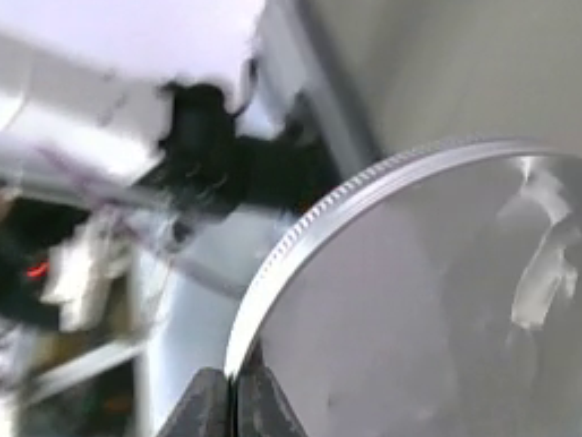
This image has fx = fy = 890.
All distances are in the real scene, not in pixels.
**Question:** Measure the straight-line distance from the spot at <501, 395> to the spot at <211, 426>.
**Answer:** 0.073m

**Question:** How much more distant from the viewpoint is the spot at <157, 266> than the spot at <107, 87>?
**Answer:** 0.680m

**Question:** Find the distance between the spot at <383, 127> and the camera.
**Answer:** 0.632m

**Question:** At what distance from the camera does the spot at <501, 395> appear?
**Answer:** 0.166m

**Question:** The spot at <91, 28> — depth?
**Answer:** 0.953m

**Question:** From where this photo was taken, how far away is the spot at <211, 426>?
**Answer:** 0.112m

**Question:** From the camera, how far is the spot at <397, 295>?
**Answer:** 0.153m

